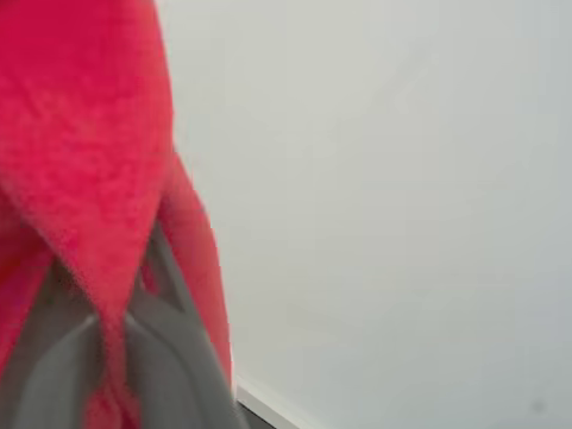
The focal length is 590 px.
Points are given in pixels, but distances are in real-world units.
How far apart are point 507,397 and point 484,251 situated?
0.14 m

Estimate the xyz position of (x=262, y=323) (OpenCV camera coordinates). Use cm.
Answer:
(-2.8, 12.2, 66.5)

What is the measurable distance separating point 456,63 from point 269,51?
16.2cm

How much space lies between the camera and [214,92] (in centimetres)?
59.9

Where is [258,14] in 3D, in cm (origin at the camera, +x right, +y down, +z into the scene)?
(-2.7, -18.8, 55.5)

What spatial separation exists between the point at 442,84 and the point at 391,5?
78mm

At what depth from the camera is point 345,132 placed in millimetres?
559

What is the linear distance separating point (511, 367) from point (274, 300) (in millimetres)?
224

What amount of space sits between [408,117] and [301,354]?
0.28 meters

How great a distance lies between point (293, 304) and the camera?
0.64 m

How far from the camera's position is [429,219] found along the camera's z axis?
0.55 metres

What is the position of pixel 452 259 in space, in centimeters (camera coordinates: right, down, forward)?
(13.9, 3.9, 55.8)

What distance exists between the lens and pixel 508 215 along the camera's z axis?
52.7 centimetres

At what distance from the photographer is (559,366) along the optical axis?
548 mm

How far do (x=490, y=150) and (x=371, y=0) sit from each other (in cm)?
15.6

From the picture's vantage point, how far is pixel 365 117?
1.797ft

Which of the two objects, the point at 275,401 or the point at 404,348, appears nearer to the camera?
the point at 404,348

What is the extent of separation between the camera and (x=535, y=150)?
504 mm

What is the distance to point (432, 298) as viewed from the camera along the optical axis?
1.889ft
